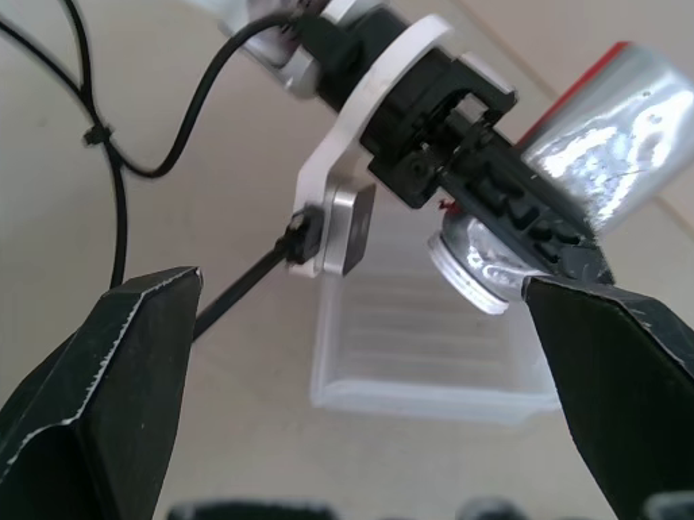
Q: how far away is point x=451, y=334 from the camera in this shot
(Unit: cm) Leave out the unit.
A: 28.3
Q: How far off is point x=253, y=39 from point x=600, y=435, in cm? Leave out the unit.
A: 19.4
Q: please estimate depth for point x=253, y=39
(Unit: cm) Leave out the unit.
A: 21.7
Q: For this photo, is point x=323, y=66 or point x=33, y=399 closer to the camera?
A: point x=33, y=399
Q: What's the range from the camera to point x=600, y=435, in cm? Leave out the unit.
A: 8.4
